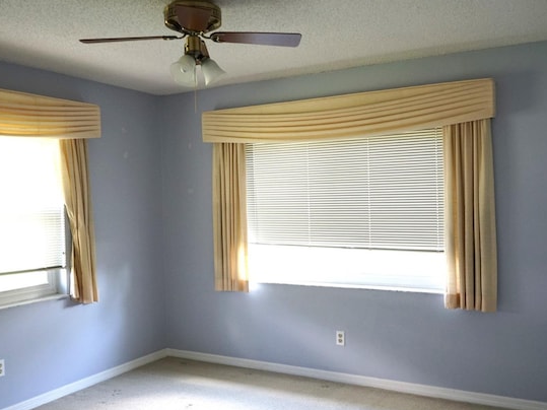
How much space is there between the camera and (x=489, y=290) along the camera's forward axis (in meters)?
3.67

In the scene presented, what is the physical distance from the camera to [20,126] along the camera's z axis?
12.3ft

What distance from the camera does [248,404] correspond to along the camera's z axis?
3863mm

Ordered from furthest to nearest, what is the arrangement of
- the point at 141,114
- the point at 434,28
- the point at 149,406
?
the point at 141,114 > the point at 149,406 > the point at 434,28

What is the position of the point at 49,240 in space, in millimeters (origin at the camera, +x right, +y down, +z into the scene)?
(-1684, 263, 4084)

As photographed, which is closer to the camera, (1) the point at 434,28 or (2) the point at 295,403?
(1) the point at 434,28

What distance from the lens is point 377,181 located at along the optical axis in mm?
4157

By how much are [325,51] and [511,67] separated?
124 cm

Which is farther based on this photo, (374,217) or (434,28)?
(374,217)

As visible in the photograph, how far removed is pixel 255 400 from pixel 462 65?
2.79 metres

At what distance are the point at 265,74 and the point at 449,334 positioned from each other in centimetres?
242

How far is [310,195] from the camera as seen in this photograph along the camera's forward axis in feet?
14.6

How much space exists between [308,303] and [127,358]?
1.66 meters

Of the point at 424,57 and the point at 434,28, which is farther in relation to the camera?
the point at 424,57

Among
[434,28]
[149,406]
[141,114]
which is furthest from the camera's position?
[141,114]

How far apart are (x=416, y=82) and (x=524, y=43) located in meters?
0.73

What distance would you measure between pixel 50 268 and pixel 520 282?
3.33 meters

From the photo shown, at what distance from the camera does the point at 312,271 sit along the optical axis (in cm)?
451

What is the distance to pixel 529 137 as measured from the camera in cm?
361

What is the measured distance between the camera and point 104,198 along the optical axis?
4.52m

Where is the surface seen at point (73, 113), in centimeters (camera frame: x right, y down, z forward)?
(-152, -70, 413)

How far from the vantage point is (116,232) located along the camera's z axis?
4638 millimetres

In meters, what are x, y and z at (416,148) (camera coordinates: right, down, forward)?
(1.04, -0.41, 4.00)
